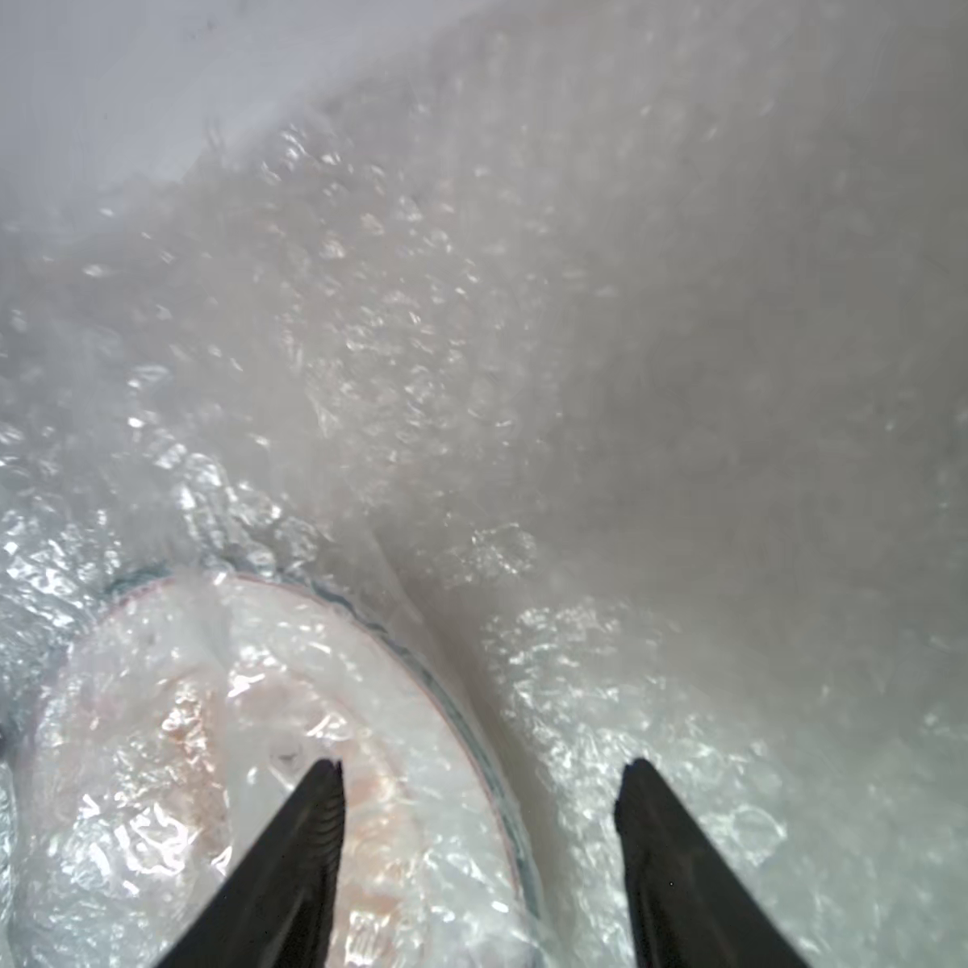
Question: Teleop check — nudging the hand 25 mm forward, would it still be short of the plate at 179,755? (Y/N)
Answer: Y

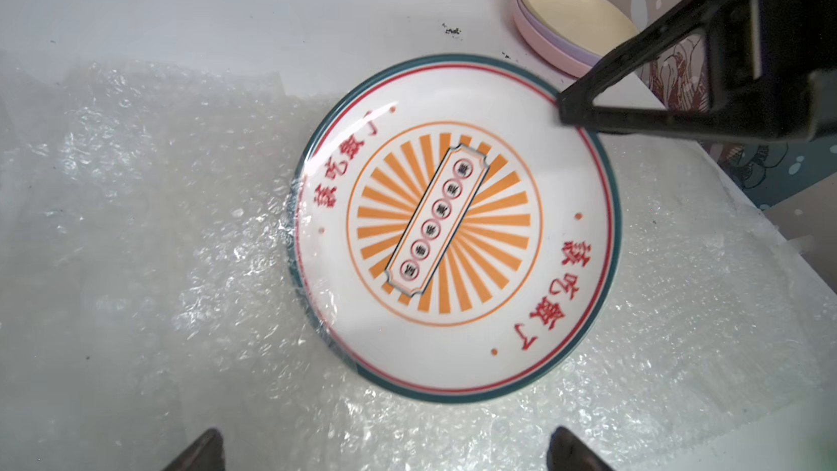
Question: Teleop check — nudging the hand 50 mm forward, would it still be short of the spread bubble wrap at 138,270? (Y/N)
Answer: Y

